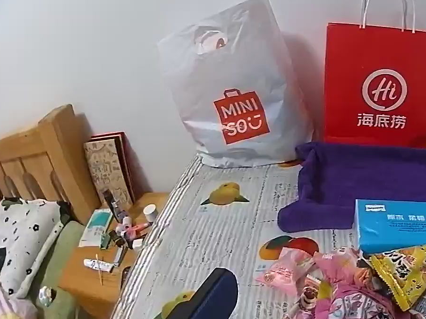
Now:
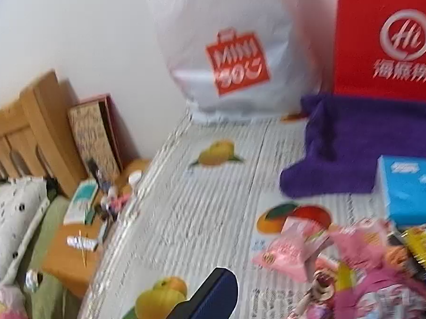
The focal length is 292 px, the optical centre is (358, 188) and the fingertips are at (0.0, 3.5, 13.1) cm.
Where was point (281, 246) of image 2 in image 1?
[278, 269]
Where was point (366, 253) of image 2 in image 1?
[341, 273]
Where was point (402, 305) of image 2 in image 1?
[361, 308]
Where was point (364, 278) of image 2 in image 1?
[336, 289]
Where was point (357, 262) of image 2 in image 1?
[335, 280]
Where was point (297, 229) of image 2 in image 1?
[290, 256]
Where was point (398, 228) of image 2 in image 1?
[365, 254]
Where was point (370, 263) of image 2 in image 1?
[345, 281]
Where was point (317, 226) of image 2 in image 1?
[306, 254]
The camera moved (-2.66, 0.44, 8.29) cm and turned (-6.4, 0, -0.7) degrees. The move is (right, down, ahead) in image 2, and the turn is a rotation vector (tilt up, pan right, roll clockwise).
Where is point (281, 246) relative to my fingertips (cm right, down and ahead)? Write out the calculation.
In image 1: (278, 269)
Lens distortion: too large to triangulate
Depth ≈ 25.8 cm
Right of the camera ≈ -7.1 cm
Down from the camera ≈ 5.4 cm
From the fingertips = (right, down, depth) - fingertips = (-7.1, 5.4, 25.8) - (0.0, 3.5, 13.1) = (-7.1, 1.9, 12.7) cm
If I closed now, would that point be between the fingertips? no
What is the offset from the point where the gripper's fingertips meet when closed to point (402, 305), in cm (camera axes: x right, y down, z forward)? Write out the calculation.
In image 1: (361, 308)
Lens distortion: too large to triangulate
Depth ≈ 17.4 cm
Right of the camera ≈ 2.8 cm
Down from the camera ≈ 7.5 cm
From the fingertips = (right, down, depth) - fingertips = (2.8, 7.5, 17.4) - (0.0, 3.5, 13.1) = (2.8, 4.0, 4.3) cm
If I closed now, would that point be between the fingertips? no
